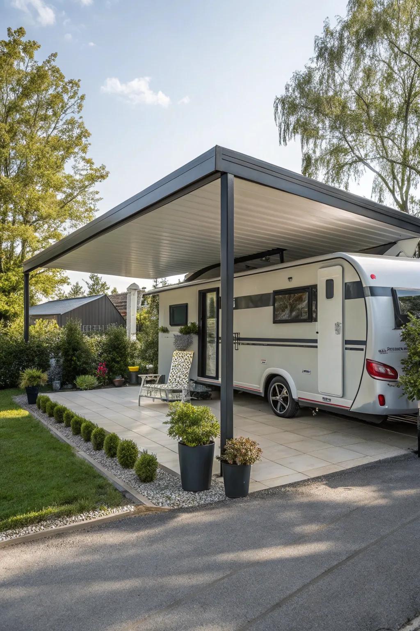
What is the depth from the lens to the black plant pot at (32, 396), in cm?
827.3
